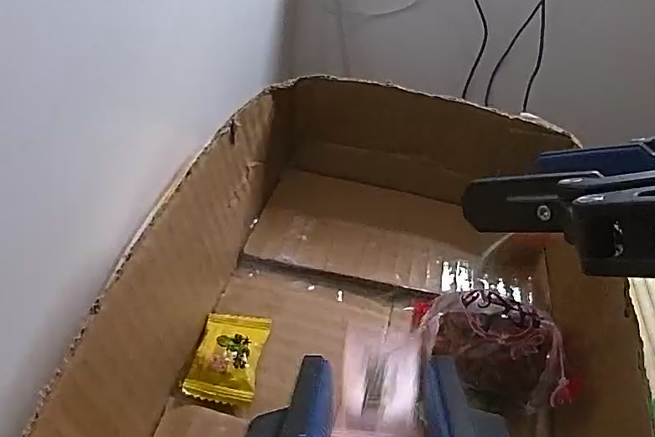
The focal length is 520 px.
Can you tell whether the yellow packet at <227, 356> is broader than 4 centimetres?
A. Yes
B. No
B.
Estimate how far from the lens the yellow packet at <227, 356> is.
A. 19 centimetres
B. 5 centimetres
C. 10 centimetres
A.
